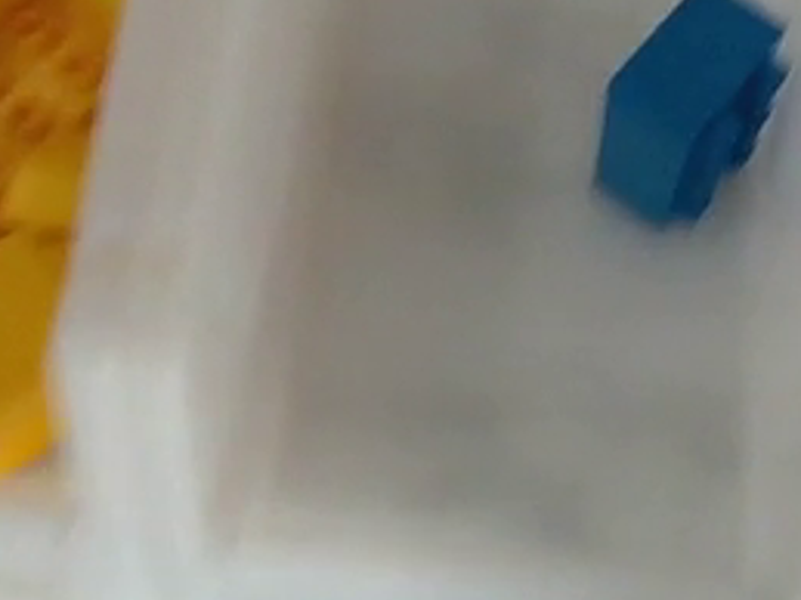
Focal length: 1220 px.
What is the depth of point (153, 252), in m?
0.19
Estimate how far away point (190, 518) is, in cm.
20.2
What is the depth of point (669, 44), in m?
0.23
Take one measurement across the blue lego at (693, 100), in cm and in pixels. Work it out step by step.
Real size ~ 5.0 cm
Endpoints: (616, 196), (764, 14)
Apparent size = sqrt((764 - 616)**2 + (196 - 14)**2) = 235 px
